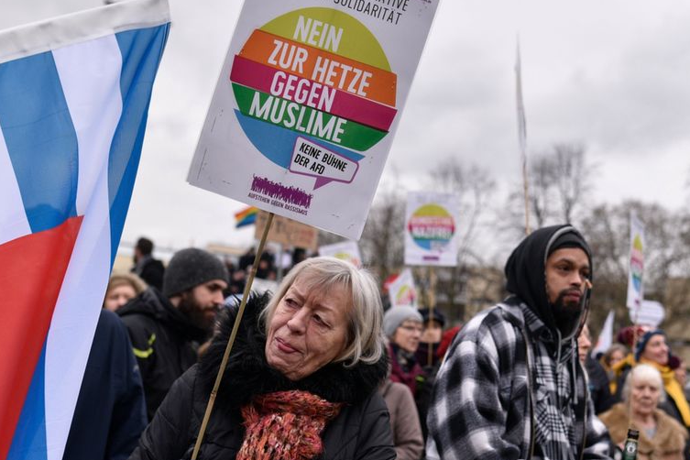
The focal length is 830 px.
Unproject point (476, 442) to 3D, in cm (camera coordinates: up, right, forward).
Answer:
(-70, 43, 271)

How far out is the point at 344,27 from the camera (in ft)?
8.09

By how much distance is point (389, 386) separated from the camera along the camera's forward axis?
5259 millimetres

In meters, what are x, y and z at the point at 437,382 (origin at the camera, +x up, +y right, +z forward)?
(-0.54, 0.33, 2.93)

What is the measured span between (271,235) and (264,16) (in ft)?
25.8

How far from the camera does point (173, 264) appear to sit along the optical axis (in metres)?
4.33

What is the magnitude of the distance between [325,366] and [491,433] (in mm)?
708

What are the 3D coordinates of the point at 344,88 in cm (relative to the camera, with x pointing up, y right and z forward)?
(42, 0, 249)

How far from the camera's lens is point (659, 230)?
4649 centimetres

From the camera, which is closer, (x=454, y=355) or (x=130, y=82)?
(x=130, y=82)

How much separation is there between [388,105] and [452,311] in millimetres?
46615

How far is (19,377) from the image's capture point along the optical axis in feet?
6.25

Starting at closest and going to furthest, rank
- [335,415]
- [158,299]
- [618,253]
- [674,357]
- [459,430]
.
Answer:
1. [335,415]
2. [459,430]
3. [158,299]
4. [674,357]
5. [618,253]

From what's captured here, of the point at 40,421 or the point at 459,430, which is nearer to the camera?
the point at 40,421

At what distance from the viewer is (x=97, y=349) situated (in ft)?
10.3

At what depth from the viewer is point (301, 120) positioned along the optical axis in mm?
2467

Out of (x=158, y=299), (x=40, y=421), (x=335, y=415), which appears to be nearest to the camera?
(x=40, y=421)

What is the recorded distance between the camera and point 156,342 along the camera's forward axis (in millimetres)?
4194

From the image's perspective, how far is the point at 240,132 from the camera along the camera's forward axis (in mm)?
2423

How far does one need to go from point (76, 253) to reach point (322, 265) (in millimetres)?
733

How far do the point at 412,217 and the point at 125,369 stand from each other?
7590 millimetres

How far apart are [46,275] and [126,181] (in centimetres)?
29
